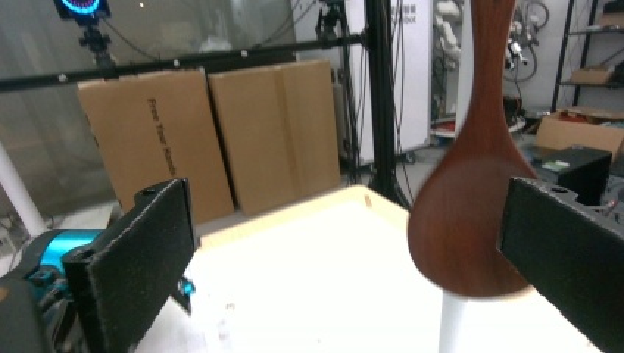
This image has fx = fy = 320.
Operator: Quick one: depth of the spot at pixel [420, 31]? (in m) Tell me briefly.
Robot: Somewhere near 2.31 m.
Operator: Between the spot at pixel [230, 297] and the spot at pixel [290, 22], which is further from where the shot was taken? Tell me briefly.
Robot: Probably the spot at pixel [290, 22].
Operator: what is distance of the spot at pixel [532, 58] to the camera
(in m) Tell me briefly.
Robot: 2.66 m.
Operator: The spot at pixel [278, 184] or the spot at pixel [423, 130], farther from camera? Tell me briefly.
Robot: My answer is the spot at pixel [423, 130].
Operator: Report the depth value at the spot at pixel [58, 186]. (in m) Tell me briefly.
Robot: Roughly 2.33 m from the viewpoint.
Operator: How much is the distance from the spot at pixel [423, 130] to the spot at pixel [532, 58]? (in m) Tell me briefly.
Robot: About 1.13 m, straight-line.
